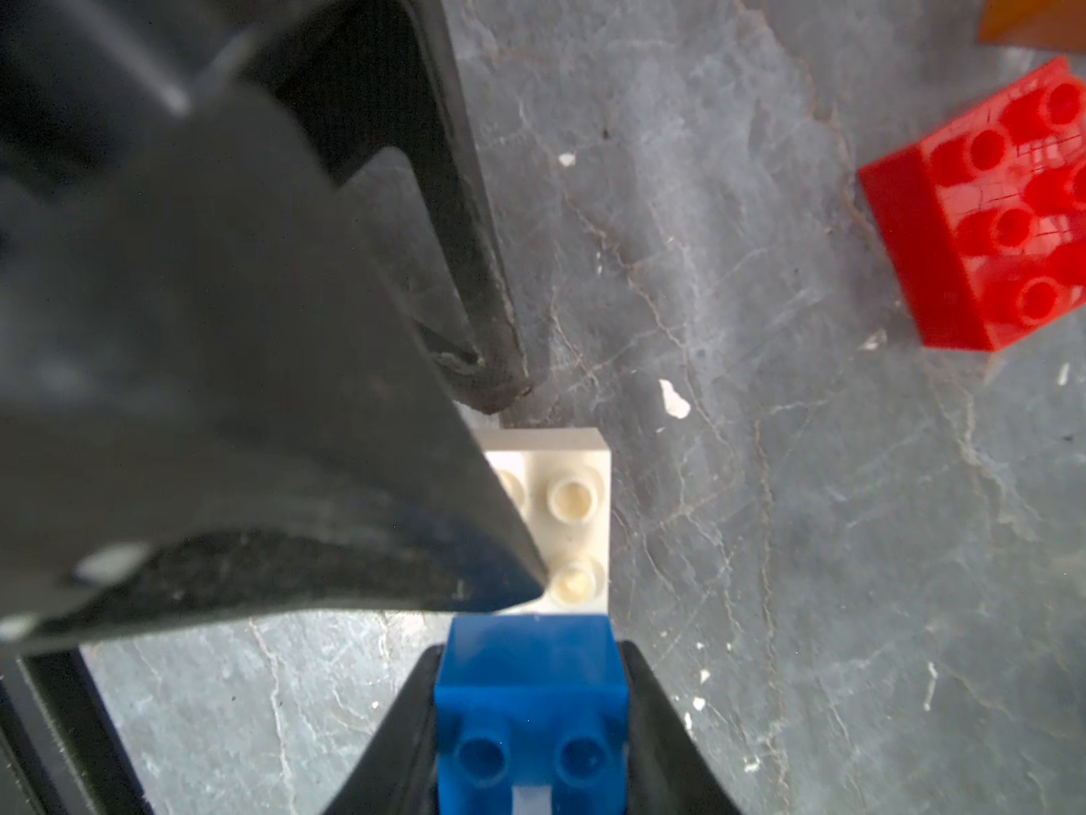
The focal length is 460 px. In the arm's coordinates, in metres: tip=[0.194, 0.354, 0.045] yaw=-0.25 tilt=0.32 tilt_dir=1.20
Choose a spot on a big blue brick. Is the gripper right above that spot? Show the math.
Big blue brick: pixel (533, 677)
Spot straight below the gripper: (530, 667)
Gap right in the picture ≈ 0.000 m
Gap up in the picture ≈ 0.011 m (as if seen from straight overhead; perspective puts the point's pixel below the landing spot)
Picture right, in the arm's axes = (cos(yaw), sin(yaw)) = (cos(-0.25), sin(-0.25)) = (0.969, -0.247)
Picture up, in the arm's axes = (-sin(yaw), cos(yaw)) = (0.247, 0.969)
Move = gap right × picture right + gap up × picture up = 0.000 × (0.969, -0.247) + 0.011 × (0.247, 0.969) = (0.003, 0.011) m
Target = tip + move = (0.194, 0.354) + (0.003, 0.011) = (0.197, 0.365) m
Length of the move = √(0.003² + 0.011²) = 0.011 m
Lined up (within 0.02 m)? 0.011 < 0.02, so yes
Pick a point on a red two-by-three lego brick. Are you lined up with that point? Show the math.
Red two-by-three lego brick: pixel (990, 202)
Spot straight below the gripper: (530, 667)
Gap right in the picture ≈ 0.103 m
Gap up in the picture ≈ 0.091 m
Picture right, in the arm's axes = (cos(yaw), sin(yaw)) = (cos(-0.25), sin(-0.25)) = (0.969, -0.247)
Picture up, in the arm's axes = (-sin(yaw), cos(yaw)) = (0.247, 0.969)
Move = gap right × picture right + gap up × picture up = 0.103 × (0.969, -0.247) + 0.091 × (0.247, 0.969) = (0.122, 0.063) m
Target = tip + move = (0.194, 0.354) + (0.122, 0.063) = (0.316, 0.417) m
Length of the move = √(0.122² + 0.063²) = 0.137 m
Lined up (within 0.02 m)? 0.137 ≥ 0.02, so no
